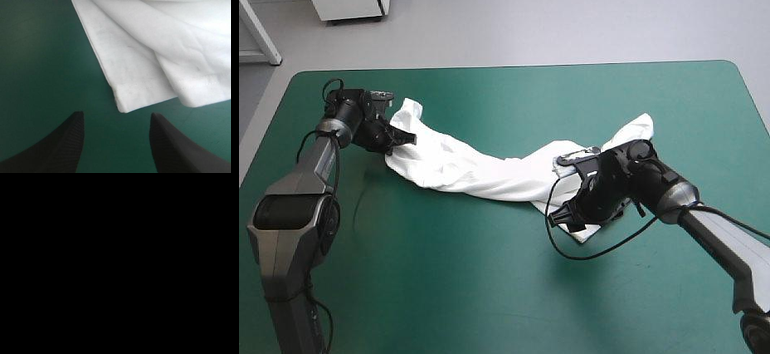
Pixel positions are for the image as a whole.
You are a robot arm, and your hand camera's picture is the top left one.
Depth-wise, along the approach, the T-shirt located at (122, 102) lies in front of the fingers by 2.1 inches.
